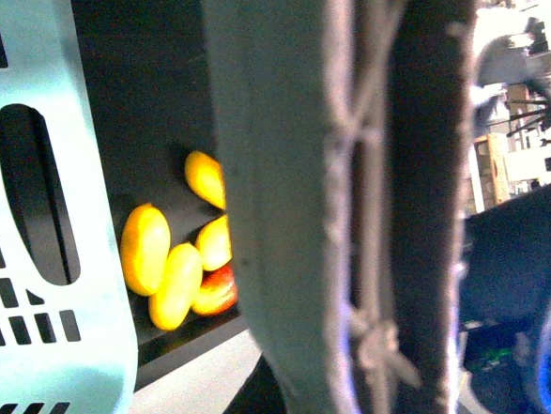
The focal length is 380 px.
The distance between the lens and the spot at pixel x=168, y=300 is 45 cm.
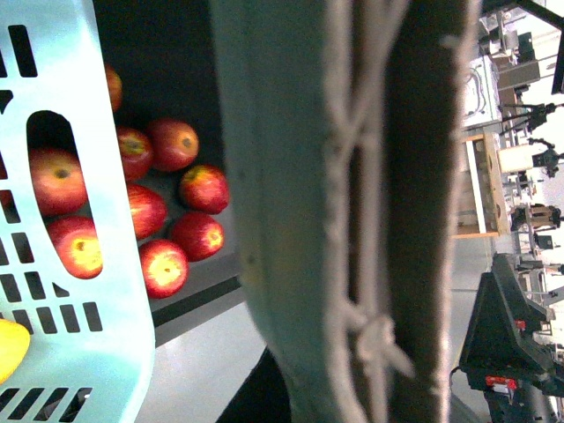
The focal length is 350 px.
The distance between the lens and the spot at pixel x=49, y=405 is 21 cm.
